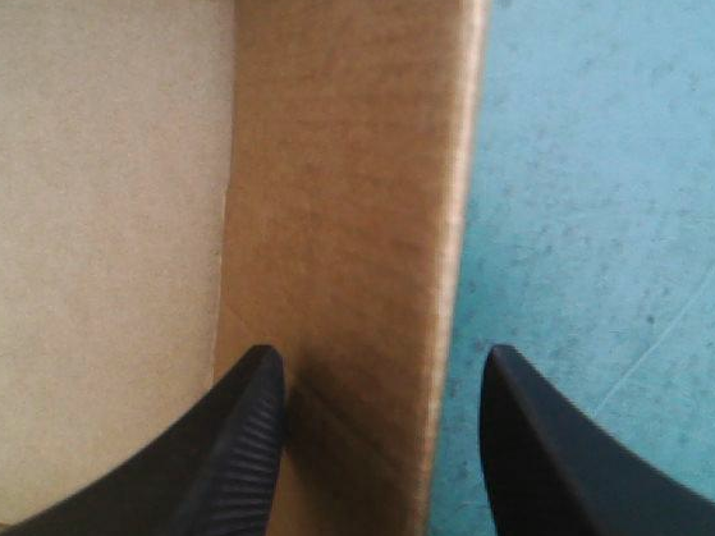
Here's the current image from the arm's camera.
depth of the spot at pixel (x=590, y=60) approximately 17.8 cm
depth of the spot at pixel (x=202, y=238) approximately 19.0 cm
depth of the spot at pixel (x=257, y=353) approximately 11.4 cm
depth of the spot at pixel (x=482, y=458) approximately 11.9 cm
